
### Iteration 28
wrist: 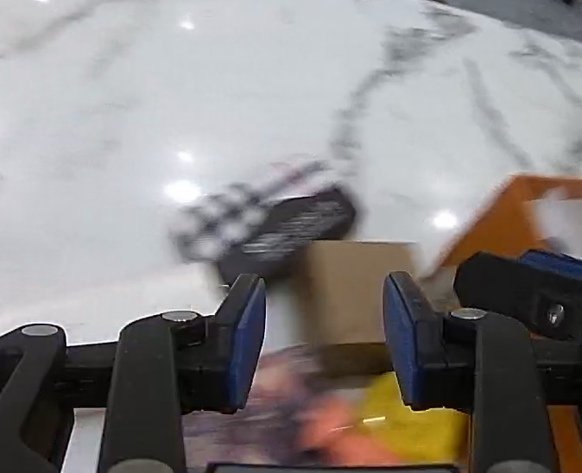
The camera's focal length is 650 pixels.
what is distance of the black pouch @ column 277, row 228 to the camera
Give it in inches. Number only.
13.7


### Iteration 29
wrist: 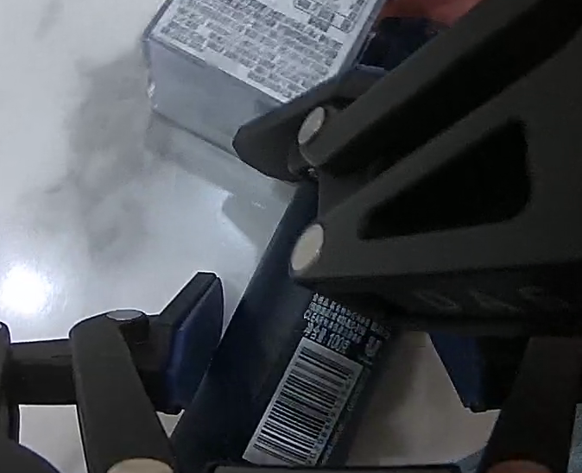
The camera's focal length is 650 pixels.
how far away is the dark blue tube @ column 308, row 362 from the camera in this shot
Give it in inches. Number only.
5.3

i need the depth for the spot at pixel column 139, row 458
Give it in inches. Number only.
2.7

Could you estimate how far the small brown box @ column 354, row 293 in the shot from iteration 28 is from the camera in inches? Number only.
12.2

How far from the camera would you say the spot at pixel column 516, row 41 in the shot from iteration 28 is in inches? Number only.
23.2


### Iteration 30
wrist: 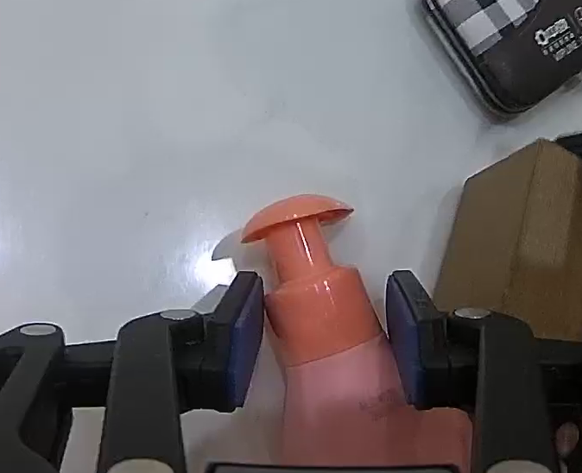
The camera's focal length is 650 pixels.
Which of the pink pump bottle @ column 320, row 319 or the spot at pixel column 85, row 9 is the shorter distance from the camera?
pink pump bottle @ column 320, row 319

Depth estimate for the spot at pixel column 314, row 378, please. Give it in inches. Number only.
5.9

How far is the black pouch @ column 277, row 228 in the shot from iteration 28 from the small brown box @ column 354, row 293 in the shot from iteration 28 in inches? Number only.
2.4

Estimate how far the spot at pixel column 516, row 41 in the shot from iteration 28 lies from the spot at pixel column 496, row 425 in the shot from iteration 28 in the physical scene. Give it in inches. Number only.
23.3

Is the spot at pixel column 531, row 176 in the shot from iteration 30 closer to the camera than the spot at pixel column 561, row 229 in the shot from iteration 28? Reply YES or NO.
YES

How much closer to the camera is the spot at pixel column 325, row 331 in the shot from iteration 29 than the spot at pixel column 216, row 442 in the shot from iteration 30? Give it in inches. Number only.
1.3

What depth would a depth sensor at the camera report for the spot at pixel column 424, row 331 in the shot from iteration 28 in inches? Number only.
4.2

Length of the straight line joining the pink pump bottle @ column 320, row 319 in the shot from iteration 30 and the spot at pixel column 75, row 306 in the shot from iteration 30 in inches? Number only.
2.5

